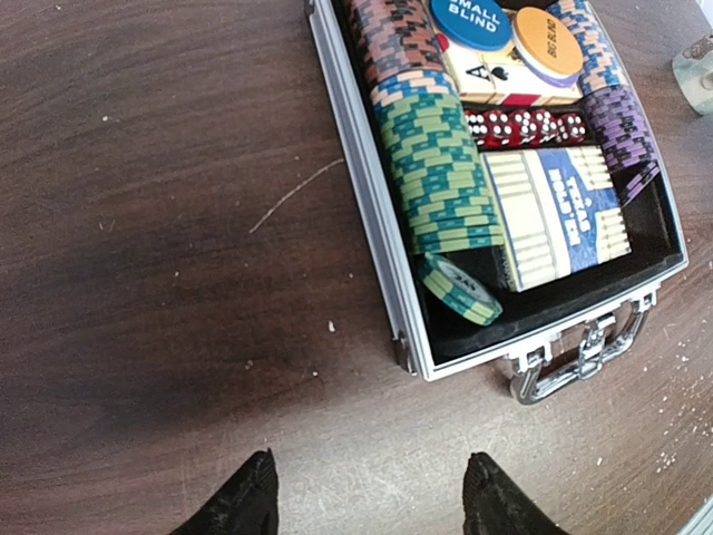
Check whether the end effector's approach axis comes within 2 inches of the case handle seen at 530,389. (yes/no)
No.
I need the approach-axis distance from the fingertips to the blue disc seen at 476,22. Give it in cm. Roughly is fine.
14 centimeters.
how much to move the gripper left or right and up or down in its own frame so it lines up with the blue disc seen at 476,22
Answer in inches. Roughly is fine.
2 inches right, 6 inches up.
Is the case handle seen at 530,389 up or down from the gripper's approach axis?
Down.
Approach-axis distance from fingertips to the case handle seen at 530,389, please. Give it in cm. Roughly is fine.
6 centimeters.
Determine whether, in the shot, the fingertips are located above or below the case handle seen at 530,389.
Below.
